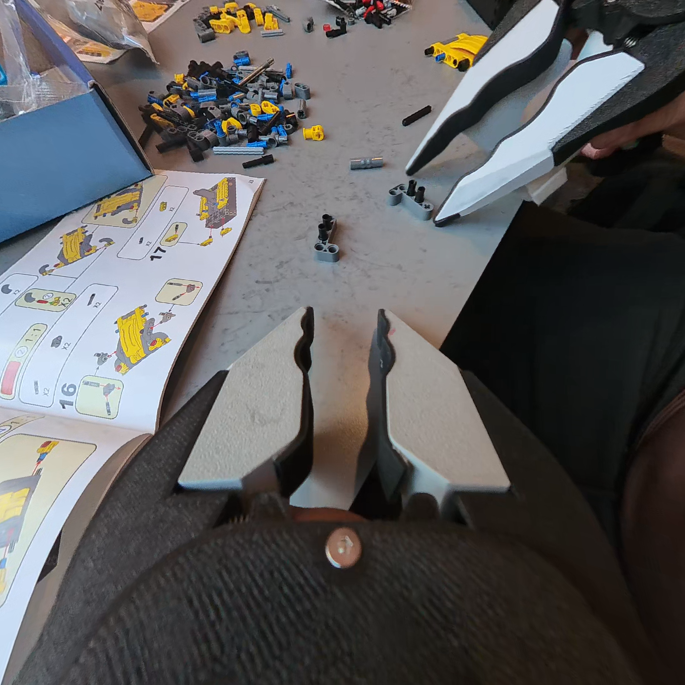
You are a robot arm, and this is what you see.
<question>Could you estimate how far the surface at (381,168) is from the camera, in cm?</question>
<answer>Looks like 21.9 centimetres.</answer>
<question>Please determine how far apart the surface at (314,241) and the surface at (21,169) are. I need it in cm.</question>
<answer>Around 17.4 centimetres, point to point.</answer>
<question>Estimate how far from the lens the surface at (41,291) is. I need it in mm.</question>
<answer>171 millimetres or so.</answer>
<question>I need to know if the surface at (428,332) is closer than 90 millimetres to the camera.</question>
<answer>no</answer>
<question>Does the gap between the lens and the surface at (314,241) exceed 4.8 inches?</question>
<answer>yes</answer>
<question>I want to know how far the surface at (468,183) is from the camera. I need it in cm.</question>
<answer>About 16.7 centimetres from the camera.</answer>
